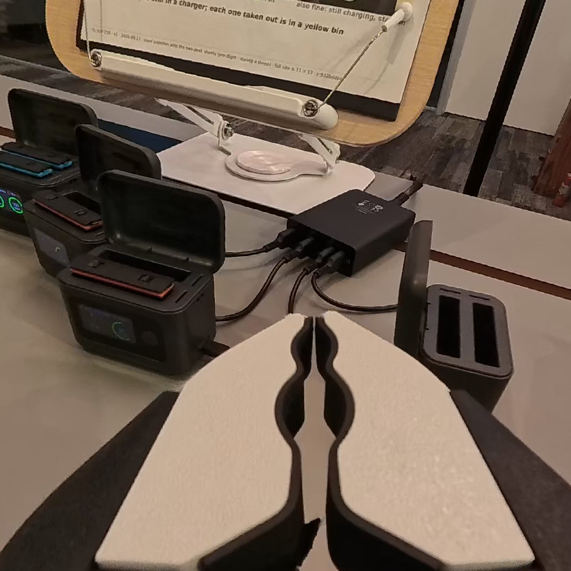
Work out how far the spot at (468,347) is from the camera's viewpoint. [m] 0.228 m
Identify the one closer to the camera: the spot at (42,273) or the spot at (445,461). the spot at (445,461)
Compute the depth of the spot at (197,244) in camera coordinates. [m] 0.279 m
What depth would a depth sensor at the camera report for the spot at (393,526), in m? 0.063 m
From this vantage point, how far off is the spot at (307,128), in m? 0.377 m
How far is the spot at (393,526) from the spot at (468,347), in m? 0.183 m
